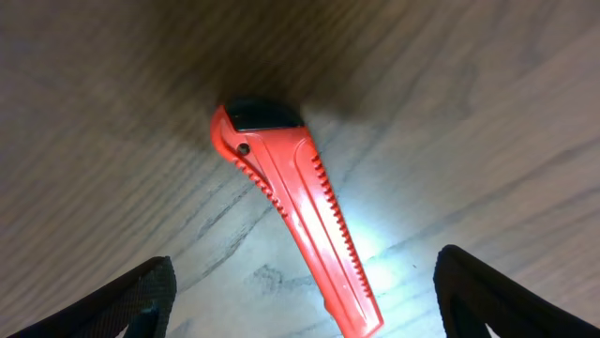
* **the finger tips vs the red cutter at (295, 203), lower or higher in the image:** lower
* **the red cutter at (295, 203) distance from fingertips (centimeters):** 4
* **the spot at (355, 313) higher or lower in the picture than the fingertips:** lower
